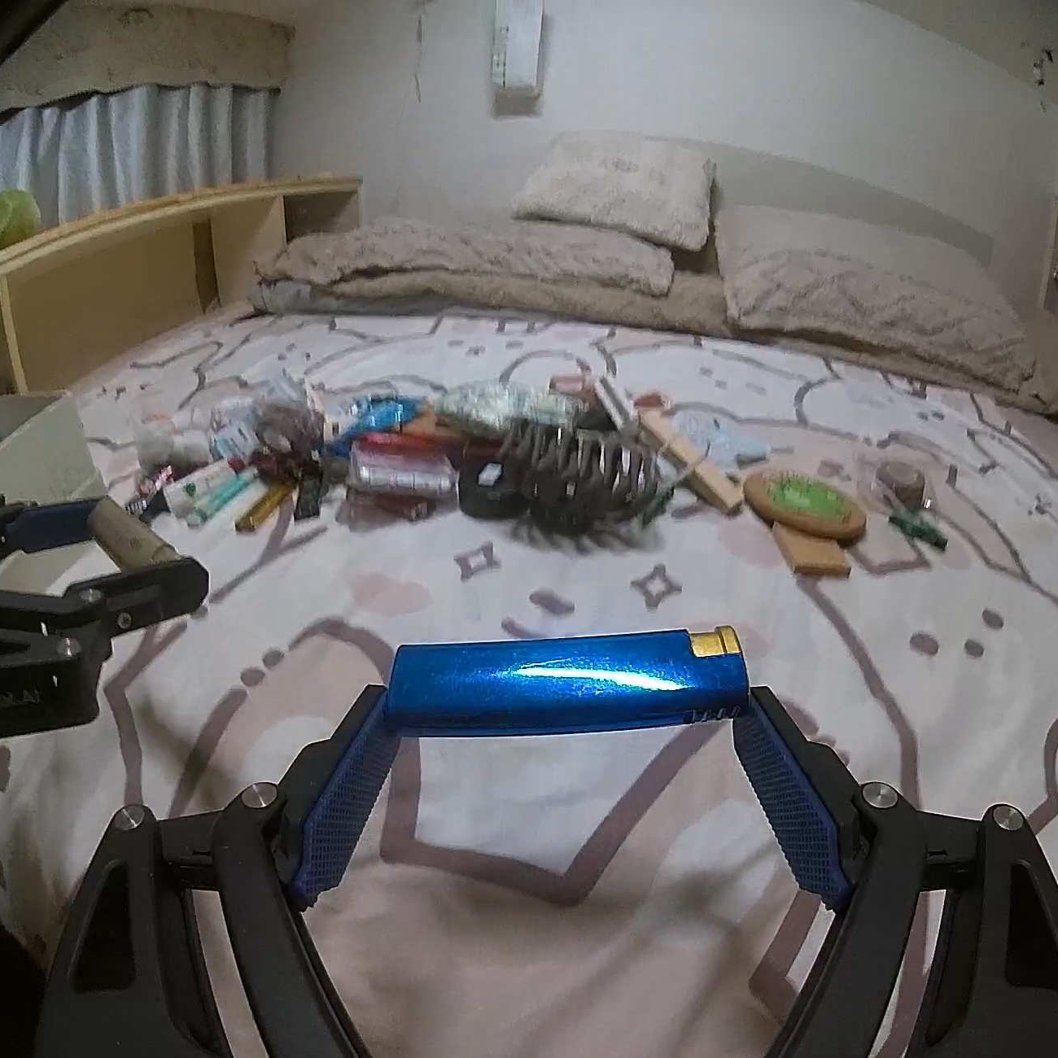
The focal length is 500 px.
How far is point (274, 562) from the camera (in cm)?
27.0
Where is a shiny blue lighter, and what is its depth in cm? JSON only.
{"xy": [648, 677], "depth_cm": 10.4}
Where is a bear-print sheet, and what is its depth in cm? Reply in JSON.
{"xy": [571, 894], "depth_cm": 13.7}
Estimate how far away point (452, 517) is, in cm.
31.4
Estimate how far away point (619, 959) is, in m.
0.12
